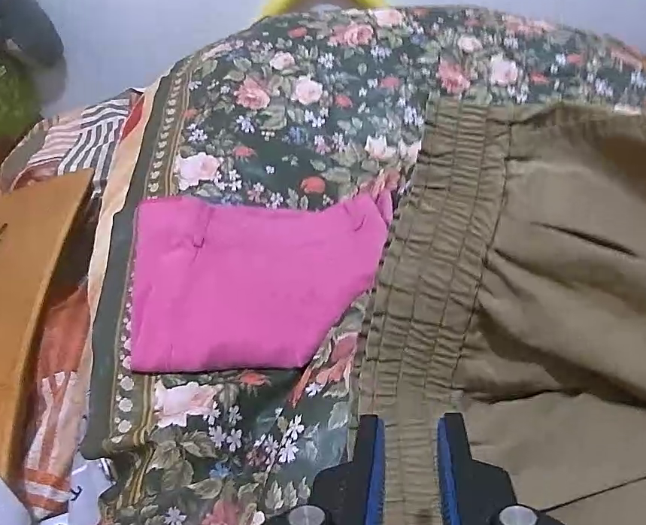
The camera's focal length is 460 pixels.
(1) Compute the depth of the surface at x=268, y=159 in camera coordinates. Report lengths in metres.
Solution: 0.513 m.
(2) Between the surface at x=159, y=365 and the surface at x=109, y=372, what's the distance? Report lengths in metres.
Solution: 0.046 m.
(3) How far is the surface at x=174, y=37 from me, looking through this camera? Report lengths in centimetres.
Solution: 129.6 cm.
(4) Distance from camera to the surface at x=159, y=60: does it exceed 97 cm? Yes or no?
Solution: Yes.
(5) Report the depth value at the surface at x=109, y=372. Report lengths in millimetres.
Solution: 341 mm.
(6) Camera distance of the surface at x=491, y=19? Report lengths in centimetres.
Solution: 63.1 cm.
